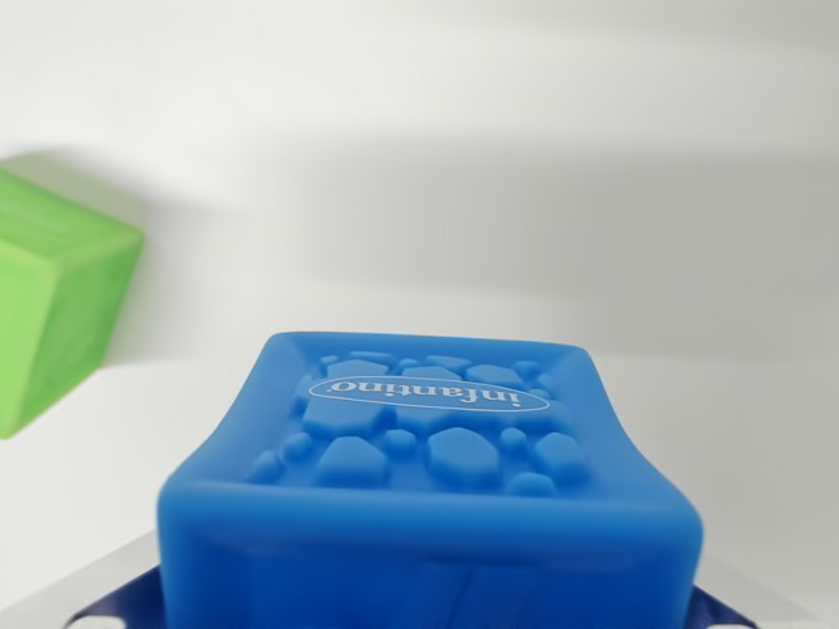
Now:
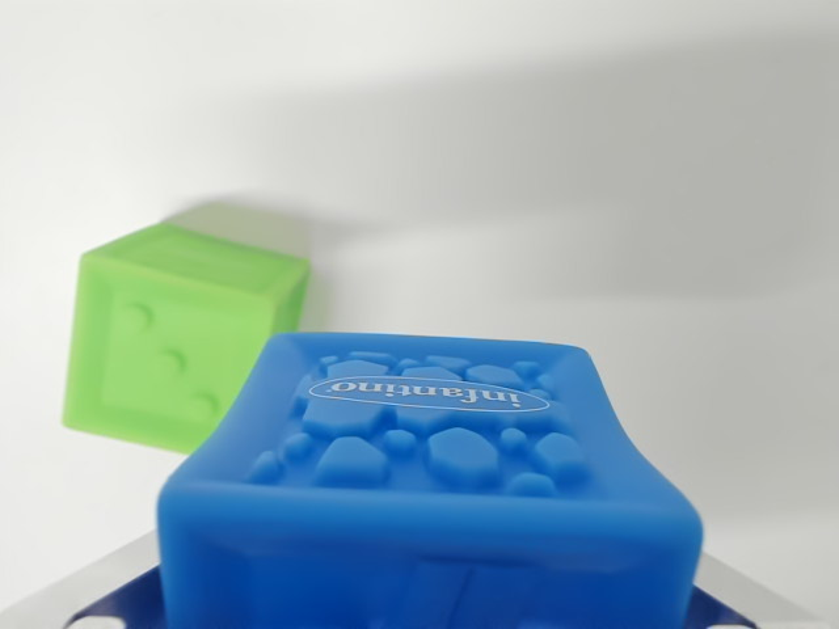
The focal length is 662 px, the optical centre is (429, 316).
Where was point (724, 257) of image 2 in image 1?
[575, 304]
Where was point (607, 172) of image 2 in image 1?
[469, 196]
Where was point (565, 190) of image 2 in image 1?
[424, 207]
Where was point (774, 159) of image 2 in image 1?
[637, 214]
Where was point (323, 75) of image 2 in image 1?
[182, 38]
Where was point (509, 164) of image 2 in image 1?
[369, 169]
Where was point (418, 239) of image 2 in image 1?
[265, 230]
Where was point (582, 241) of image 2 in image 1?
[435, 263]
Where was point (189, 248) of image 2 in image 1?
[1, 195]
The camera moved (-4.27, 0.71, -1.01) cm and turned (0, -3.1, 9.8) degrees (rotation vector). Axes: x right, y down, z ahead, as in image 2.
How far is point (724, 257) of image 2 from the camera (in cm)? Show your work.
Match in image 1: (575, 304)
Lens distortion: small
Without the rotation = (575, 304) rotated by (0, 3.1, -9.8) degrees = (609, 276)
Shift in x = 609 - 724 = -115 px
Pixels from centre = 609 - 429 = 180 px
Depth = (focal length * move right - pixels from centre * move ahead) / shift = (662 * (-4.27) - 180 * (-1.01)) / (-115) = (-2826.74 - (-181.8)) / (-115) = -2644.94 / (-115) = 23.0 cm
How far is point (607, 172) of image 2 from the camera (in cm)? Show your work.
Match in image 1: (469, 196)
Lens distortion: small
Without the rotation = (469, 196) rotated by (0, 3.1, -9.8) degrees = (484, 187)
Shift in x = 484 - 607 = -123 px
Pixels from centre = 484 - 429 = 55 px
Depth = (focal length * move right - pixels from centre * move ahead) / shift = (662 * (-4.27) - 55 * (-1.01)) / (-123) = (-2826.74 - (-55.55)) / (-123) = -2771.19 / (-123) = 22.5 cm
